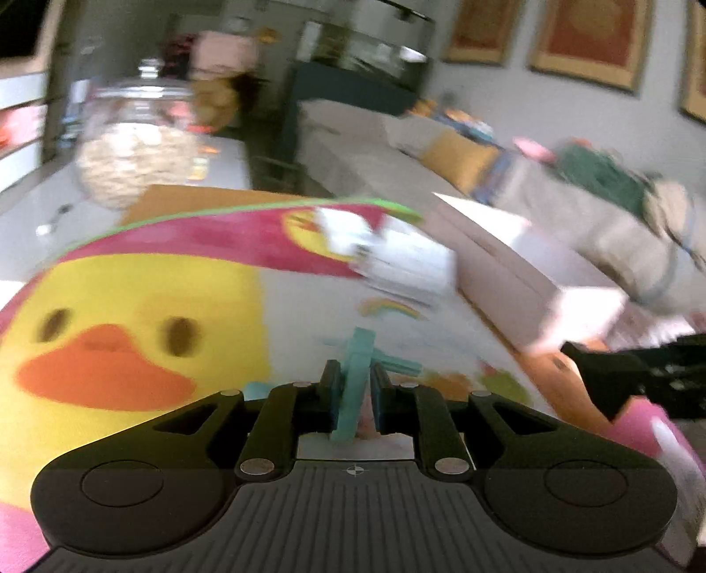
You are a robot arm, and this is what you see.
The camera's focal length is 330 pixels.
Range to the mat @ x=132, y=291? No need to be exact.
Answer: 7 in.
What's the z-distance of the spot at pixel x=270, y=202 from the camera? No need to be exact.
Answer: 16 in.
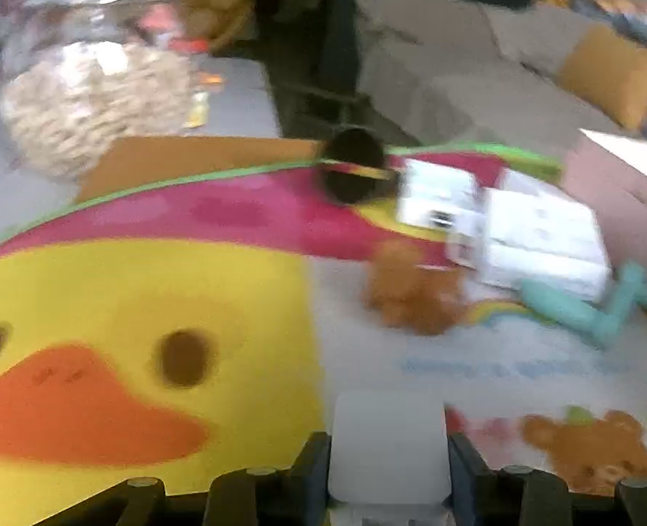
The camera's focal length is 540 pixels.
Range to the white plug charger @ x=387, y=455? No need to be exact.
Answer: 5 in.
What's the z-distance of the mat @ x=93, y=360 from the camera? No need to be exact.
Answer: 7 in.
